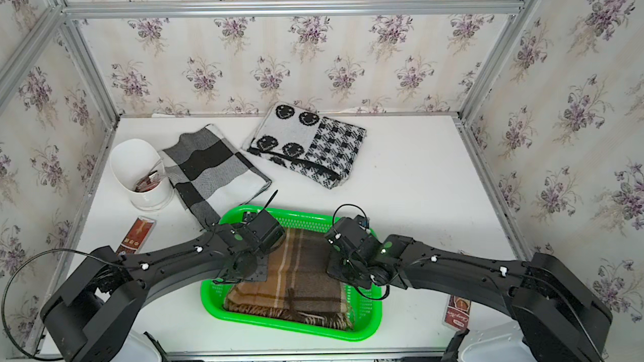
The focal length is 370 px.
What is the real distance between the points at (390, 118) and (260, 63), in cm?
47.5
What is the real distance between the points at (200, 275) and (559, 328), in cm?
45.8
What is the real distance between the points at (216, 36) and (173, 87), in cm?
24.1
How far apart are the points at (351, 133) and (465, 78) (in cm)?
41.8
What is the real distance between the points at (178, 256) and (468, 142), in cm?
102.5
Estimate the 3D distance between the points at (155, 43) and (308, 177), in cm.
58.4
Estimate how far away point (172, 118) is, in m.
1.252
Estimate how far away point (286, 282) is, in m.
0.840
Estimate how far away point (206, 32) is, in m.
1.047
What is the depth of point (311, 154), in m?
1.066
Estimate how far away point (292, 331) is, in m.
0.734
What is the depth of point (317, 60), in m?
1.130
